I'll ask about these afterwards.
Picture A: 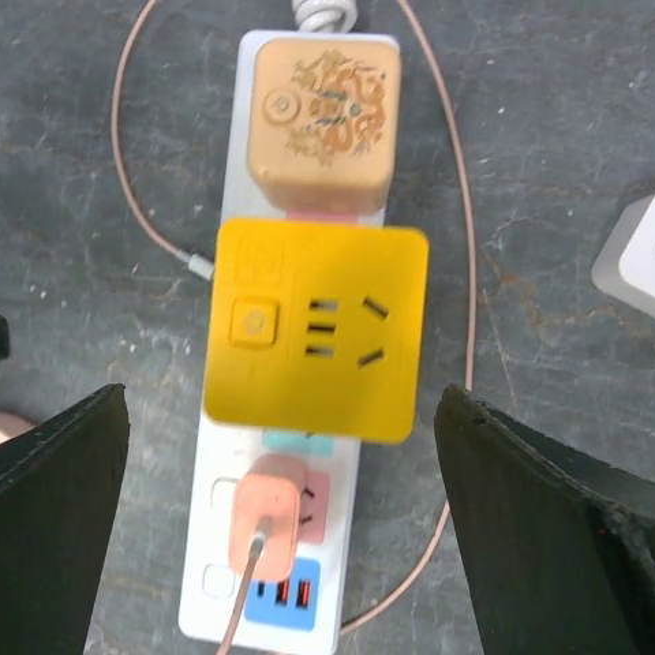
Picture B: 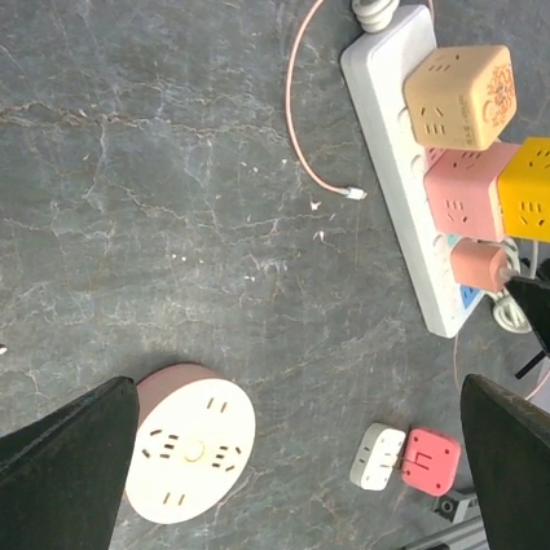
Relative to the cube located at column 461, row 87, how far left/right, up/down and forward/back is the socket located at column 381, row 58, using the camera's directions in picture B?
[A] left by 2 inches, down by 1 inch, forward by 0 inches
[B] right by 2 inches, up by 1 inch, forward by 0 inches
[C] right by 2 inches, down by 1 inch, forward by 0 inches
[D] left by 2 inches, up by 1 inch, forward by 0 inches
D

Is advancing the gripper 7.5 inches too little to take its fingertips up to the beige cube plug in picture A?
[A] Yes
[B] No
B

